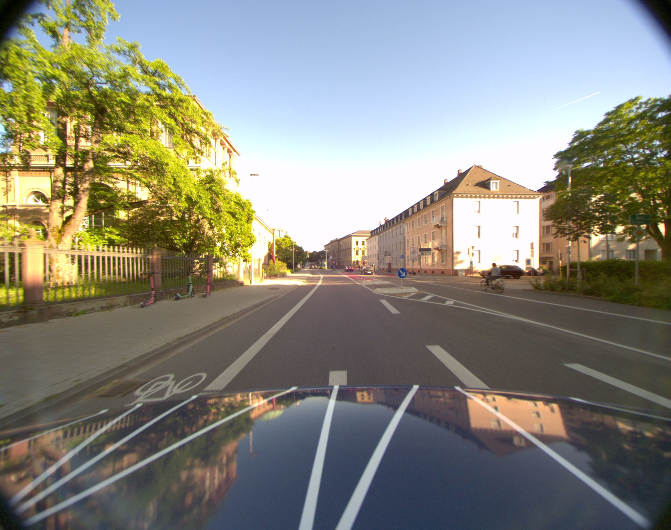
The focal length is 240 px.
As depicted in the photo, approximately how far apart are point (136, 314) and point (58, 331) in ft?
6.66

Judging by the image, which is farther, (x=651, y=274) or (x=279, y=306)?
(x=651, y=274)

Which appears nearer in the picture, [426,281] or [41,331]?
[41,331]

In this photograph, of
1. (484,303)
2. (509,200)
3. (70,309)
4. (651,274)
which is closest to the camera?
(70,309)

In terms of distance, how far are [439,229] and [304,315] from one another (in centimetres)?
3371

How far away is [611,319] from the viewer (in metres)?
6.84

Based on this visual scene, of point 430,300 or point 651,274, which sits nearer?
point 430,300

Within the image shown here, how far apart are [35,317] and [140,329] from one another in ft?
7.77

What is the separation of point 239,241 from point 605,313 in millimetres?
19440

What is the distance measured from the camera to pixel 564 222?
12143 millimetres

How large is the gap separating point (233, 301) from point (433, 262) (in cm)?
3470

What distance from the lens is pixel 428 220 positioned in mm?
39847

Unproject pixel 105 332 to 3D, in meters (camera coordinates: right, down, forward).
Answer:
(-5.59, 1.56, 5.68)

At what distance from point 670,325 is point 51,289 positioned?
1648 cm

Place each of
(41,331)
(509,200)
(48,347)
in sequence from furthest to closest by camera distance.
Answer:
(509,200), (41,331), (48,347)

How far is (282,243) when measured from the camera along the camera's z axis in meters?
57.1

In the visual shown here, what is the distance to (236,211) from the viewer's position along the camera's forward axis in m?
14.7

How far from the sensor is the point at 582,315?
7.49 metres

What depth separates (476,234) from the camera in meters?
32.5

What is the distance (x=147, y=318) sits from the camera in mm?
7078

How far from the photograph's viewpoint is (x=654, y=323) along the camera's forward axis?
21.5 feet

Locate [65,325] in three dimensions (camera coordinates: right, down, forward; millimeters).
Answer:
(-7078, 1512, 6149)

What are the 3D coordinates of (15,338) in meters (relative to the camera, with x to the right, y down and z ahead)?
(-6.92, 1.52, 5.07)
